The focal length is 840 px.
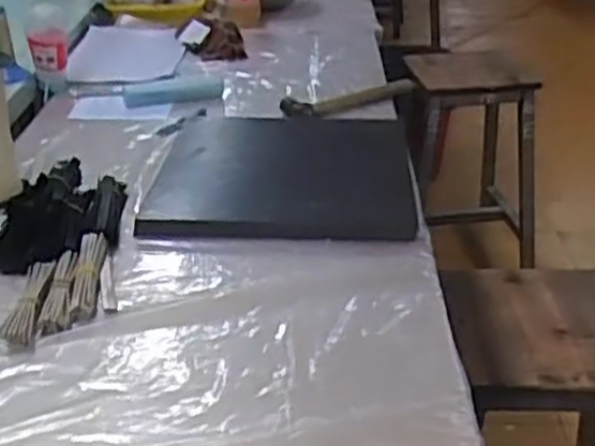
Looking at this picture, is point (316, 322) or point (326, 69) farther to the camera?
point (326, 69)

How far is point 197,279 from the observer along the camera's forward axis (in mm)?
798

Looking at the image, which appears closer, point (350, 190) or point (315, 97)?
point (350, 190)

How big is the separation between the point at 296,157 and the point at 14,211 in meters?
0.36

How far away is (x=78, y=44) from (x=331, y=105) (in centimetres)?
58.6

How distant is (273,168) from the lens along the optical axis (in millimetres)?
999

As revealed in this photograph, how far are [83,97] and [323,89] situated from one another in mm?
363

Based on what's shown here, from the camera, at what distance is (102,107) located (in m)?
1.22

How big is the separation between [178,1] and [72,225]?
0.82m

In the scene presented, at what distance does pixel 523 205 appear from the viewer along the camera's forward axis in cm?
202.5

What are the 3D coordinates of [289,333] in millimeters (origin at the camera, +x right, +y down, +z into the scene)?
(-6, 95, 718)

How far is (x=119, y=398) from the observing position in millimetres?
651

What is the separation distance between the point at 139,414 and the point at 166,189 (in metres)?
0.33

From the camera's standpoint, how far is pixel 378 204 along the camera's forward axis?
900 mm

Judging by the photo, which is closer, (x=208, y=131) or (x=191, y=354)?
(x=191, y=354)

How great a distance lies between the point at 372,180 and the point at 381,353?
301 millimetres

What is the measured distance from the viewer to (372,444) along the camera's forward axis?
0.60 m

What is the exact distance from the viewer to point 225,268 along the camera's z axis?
2.688ft

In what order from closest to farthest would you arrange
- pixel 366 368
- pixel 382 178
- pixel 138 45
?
pixel 366 368
pixel 382 178
pixel 138 45

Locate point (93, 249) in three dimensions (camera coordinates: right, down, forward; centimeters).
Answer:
(-19.9, 2.6, 80.7)

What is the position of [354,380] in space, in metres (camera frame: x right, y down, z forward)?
(0.045, 0.125, 0.666)

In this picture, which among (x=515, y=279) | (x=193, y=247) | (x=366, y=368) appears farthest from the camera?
(x=515, y=279)

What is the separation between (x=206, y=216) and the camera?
872 millimetres
